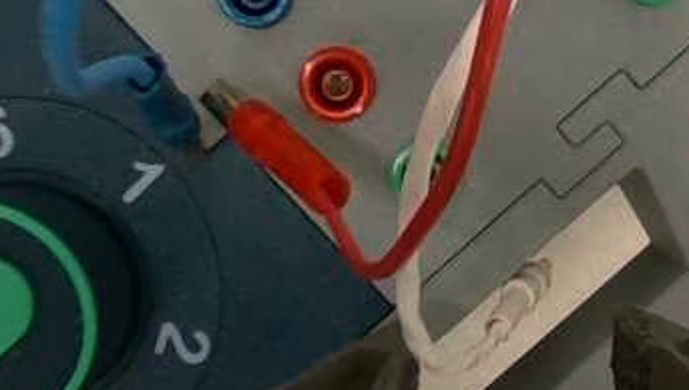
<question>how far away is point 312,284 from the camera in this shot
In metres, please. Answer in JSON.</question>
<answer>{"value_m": 0.167}</answer>
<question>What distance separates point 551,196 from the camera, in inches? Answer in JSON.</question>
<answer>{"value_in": 6.3}</answer>
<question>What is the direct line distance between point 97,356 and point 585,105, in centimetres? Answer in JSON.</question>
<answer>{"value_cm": 9.7}</answer>
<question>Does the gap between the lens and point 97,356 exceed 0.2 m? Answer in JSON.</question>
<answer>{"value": false}</answer>
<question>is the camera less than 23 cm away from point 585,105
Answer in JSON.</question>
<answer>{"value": true}</answer>
